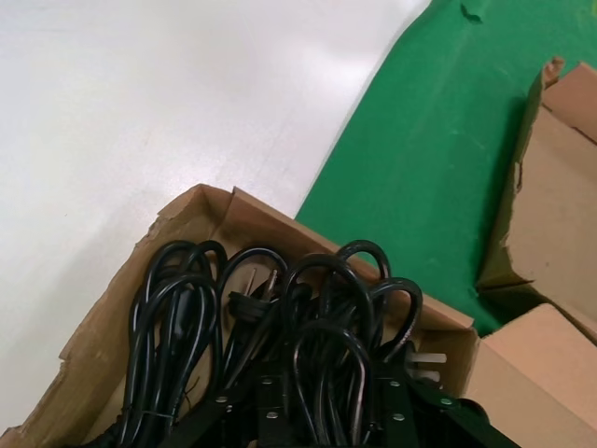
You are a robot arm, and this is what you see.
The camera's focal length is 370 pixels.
Judging from the image, how far is the surface at [512, 79] from the cardboard wall at [215, 211]? -> 36.3 cm
nearer the camera? the cardboard wall at [215, 211] or the surface at [505, 202] -> the cardboard wall at [215, 211]
How far is the surface at [391, 260] from the surface at [355, 69]? -> 18.7 cm
Which one is more distant from the lens: the surface at [458, 195] or the surface at [86, 289]? -> the surface at [458, 195]
Depth check: is the surface at [391, 260] in front of the surface at [512, 79] from the camera's point of view? (yes/no) -> yes
Farther one, the surface at [200, 252] or the surface at [355, 69]? -> the surface at [355, 69]
